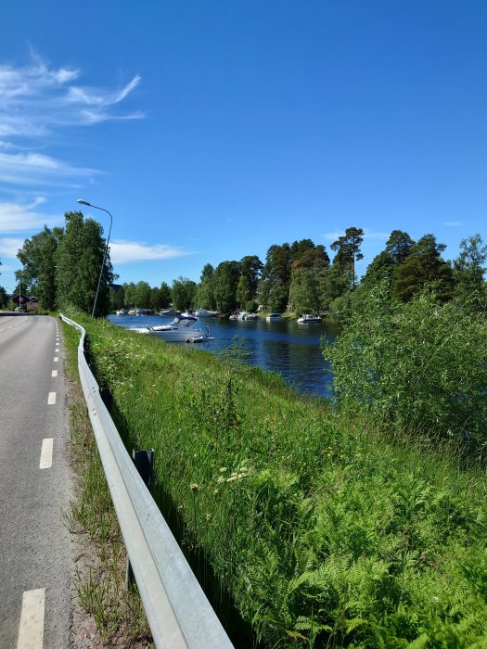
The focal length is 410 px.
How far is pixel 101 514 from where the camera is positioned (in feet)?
11.6

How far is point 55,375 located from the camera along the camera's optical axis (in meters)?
11.6

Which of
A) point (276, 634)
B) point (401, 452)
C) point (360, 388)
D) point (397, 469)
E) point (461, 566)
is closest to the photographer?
point (276, 634)

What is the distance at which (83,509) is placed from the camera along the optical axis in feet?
12.0

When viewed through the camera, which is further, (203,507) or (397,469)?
(397,469)

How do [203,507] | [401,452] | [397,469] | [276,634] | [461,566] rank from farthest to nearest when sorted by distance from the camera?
[401,452] → [397,469] → [203,507] → [461,566] → [276,634]

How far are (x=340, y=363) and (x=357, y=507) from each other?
789 cm

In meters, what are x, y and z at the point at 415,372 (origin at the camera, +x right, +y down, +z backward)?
(4.11, 1.14, -9.88)

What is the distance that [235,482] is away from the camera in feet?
12.4

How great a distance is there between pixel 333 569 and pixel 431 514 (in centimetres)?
168

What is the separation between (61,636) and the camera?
2.29m

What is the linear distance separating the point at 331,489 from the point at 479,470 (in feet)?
16.4

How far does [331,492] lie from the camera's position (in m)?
4.12

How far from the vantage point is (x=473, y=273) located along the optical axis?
165 ft

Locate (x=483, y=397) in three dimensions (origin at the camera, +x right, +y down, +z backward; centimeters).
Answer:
(585, 177, -1005)

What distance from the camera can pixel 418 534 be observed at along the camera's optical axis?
3480 mm

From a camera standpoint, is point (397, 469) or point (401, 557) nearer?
point (401, 557)

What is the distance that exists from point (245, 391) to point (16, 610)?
27.1 feet

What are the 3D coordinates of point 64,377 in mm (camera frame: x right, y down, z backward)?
(-4853, 1446, -11180)

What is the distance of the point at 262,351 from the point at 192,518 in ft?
110

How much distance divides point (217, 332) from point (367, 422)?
57.0 m

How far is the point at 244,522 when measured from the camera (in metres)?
3.23
